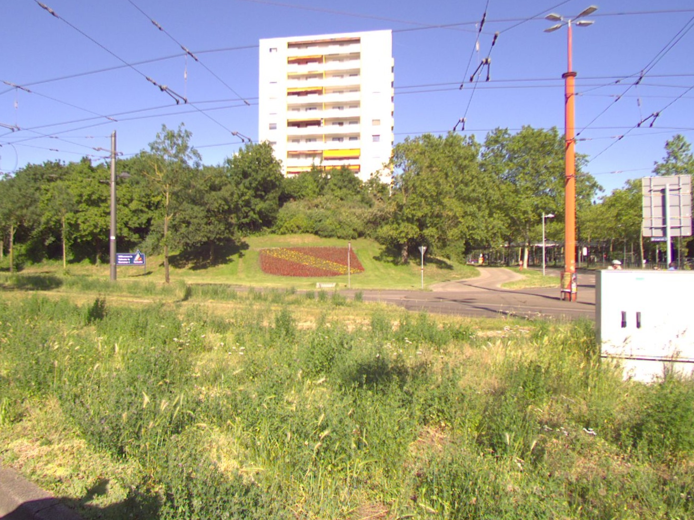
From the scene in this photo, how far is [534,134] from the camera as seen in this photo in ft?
237

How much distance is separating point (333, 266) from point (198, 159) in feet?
75.8

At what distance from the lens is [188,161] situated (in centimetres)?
2356

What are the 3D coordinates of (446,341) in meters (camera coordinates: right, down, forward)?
(1.55, 1.25, 8.56)

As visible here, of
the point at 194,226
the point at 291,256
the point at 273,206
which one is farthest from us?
the point at 273,206

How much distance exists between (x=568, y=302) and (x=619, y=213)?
173ft

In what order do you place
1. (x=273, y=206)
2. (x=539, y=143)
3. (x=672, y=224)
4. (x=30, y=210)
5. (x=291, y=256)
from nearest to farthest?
(x=672, y=224), (x=30, y=210), (x=291, y=256), (x=273, y=206), (x=539, y=143)

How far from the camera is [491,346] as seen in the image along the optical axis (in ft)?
31.3

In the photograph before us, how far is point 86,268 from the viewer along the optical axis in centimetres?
5478

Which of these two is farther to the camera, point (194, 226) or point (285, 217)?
point (285, 217)

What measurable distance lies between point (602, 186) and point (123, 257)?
2438 inches

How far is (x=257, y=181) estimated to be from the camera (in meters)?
51.2

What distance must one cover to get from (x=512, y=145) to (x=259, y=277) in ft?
154

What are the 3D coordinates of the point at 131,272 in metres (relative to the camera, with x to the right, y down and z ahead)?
(-20.83, 1.21, 48.89)

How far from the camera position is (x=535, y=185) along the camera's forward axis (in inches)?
2963

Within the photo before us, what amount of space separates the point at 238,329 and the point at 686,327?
7.31 metres

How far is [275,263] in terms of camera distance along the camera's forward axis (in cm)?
4656

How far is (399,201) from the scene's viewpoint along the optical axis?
147 ft

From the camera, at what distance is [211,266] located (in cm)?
4597

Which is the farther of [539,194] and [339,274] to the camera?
[539,194]

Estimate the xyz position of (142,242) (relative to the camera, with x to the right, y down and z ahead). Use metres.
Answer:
(-22.02, -1.82, 54.60)

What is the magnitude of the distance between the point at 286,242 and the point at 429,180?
15.5 m
